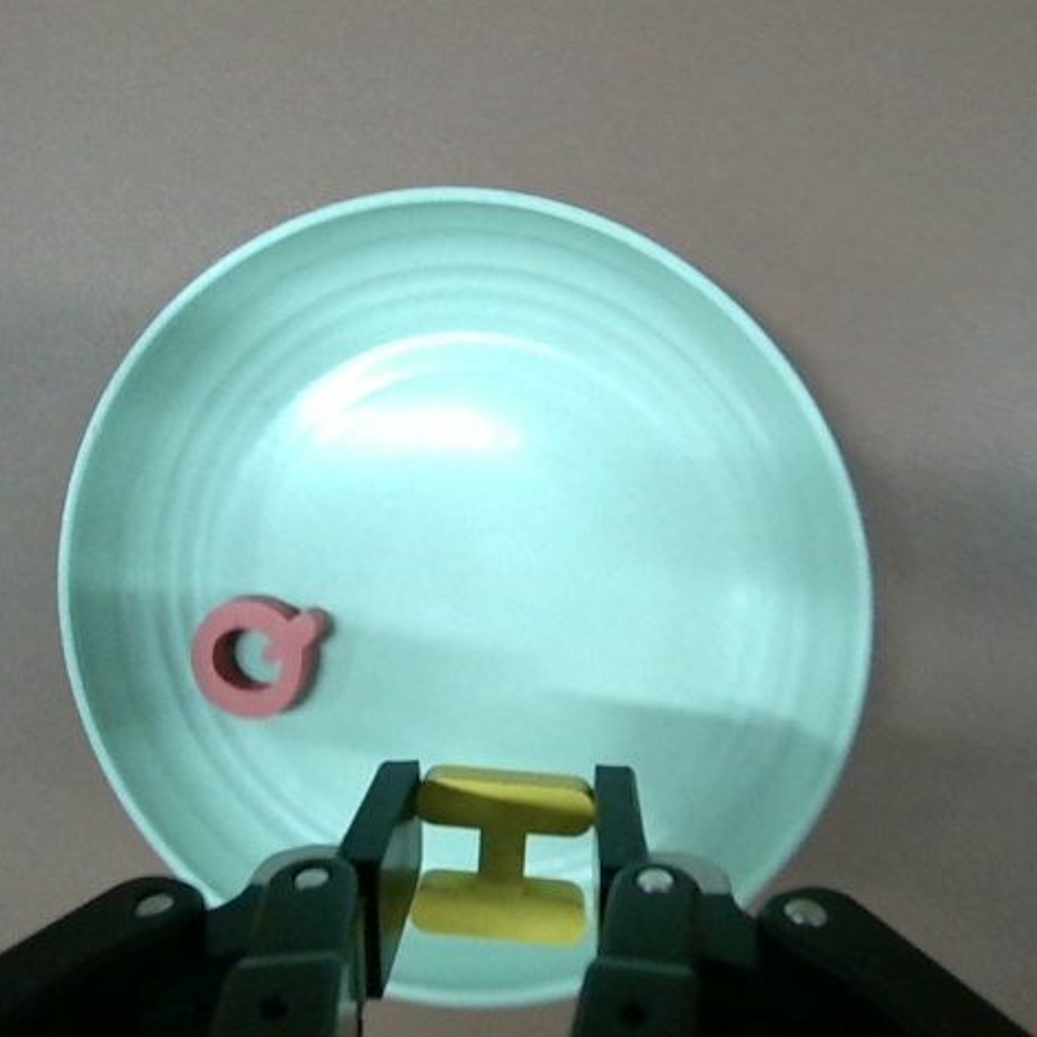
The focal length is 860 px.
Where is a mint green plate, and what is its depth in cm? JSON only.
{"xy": [466, 422], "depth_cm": 22.4}
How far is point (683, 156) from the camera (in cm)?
21.5
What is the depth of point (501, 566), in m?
0.226
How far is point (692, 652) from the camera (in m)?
0.221
